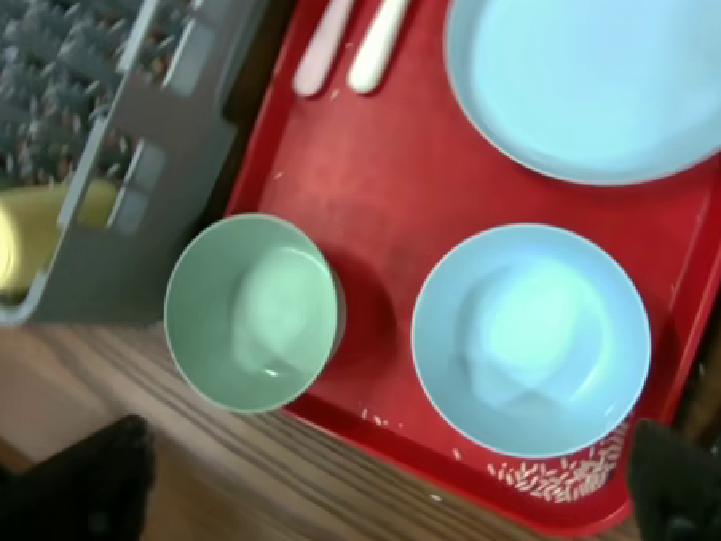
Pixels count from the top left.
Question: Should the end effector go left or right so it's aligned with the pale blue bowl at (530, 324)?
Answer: Right

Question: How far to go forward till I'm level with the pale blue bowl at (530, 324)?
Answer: Around 189mm

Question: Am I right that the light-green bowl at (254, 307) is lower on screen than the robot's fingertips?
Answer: No

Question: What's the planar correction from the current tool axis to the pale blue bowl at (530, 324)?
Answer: Right: 82mm, down: 95mm

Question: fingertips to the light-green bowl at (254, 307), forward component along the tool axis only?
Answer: Around 238mm

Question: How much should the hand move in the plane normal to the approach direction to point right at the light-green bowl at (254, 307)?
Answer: Left: 95mm, down: 112mm

